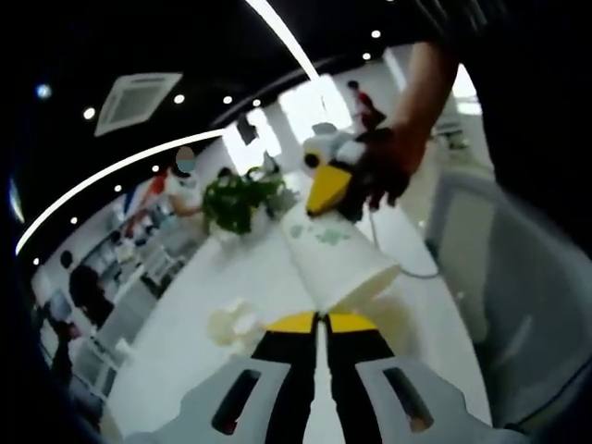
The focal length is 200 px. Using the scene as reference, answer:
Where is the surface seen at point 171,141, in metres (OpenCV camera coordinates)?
(-3.501, -2.083, 3.452)

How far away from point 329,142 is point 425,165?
3090 mm

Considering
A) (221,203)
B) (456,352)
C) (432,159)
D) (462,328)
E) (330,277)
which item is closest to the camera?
(330,277)

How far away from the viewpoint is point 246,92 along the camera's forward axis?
139.89 inches

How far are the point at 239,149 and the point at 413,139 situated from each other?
18.136 feet

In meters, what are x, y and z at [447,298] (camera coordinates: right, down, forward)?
(0.216, 0.117, 0.259)

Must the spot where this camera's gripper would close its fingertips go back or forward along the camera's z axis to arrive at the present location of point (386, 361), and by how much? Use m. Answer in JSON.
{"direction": "back", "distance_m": 0.067}

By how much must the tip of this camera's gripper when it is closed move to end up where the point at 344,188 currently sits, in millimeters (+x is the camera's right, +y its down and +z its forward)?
(24, -81, 28)

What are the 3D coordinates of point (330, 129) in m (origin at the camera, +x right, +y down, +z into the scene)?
(0.020, -0.139, 0.254)

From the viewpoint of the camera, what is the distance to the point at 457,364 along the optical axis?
0.163m

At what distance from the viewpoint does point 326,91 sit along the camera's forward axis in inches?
158.12

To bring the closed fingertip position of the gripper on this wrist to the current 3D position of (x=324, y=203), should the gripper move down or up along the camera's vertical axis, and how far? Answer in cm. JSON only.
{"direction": "up", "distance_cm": 6.7}

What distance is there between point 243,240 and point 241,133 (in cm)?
174.2

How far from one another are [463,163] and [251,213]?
9.296 ft

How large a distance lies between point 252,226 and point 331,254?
772mm

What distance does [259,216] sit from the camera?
846 millimetres

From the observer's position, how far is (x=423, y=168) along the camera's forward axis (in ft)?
8.495

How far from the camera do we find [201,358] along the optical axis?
1.142 feet

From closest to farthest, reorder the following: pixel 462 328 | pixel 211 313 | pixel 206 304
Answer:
pixel 462 328 < pixel 211 313 < pixel 206 304

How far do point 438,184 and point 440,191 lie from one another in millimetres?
14

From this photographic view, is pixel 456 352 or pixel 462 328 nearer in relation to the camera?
pixel 456 352

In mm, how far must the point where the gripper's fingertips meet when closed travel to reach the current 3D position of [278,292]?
376

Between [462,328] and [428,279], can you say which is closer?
[462,328]

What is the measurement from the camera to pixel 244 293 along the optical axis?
20.62 inches

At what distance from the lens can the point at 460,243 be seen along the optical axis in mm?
302

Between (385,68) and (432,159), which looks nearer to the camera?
(432,159)

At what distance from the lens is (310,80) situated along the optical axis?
12.828ft
